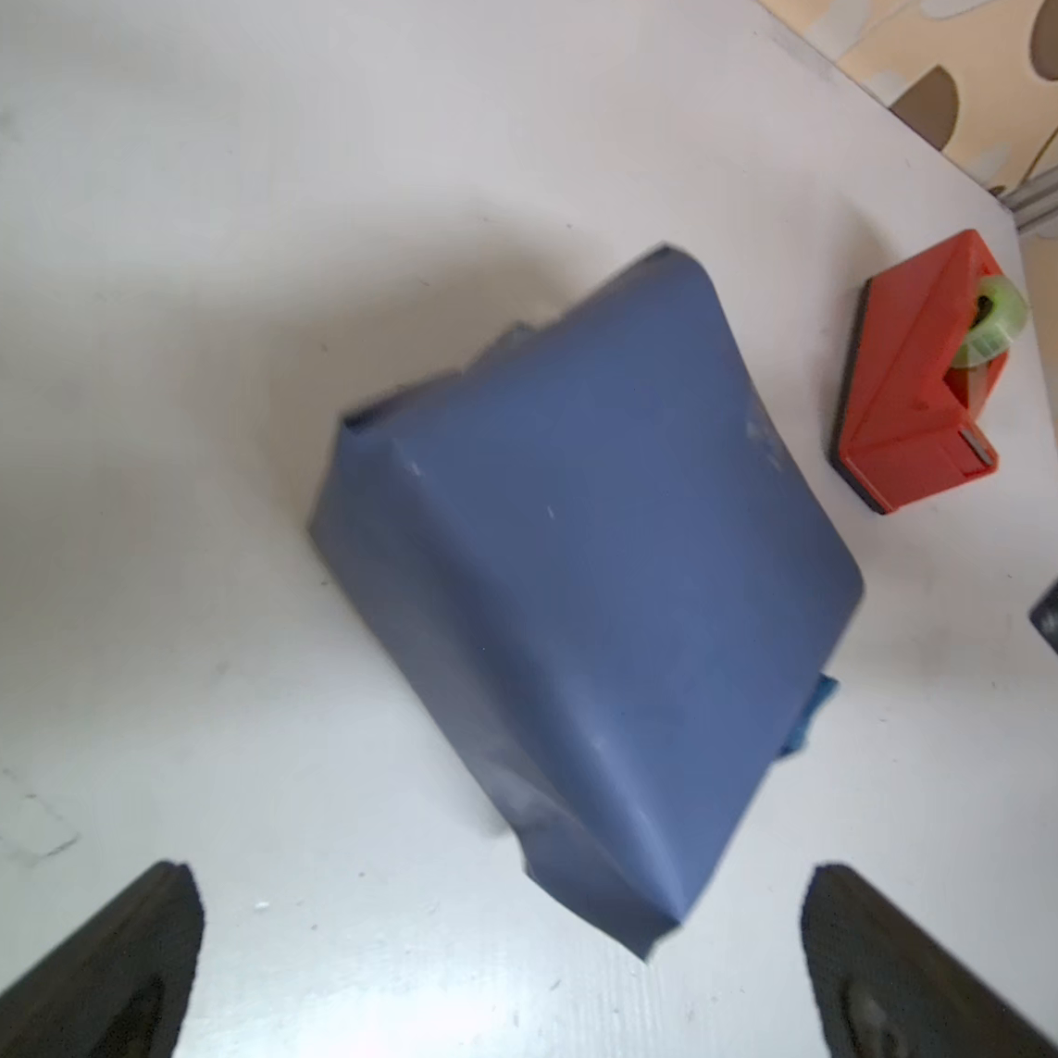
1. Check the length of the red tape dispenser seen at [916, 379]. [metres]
approx. 0.160 metres
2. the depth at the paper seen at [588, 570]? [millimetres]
approx. 160 millimetres
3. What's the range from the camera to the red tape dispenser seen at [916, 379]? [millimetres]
approx. 352 millimetres
